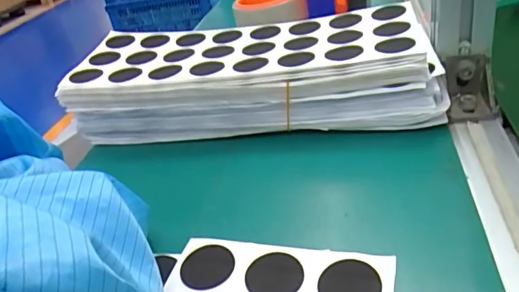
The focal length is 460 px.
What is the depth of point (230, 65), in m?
0.377
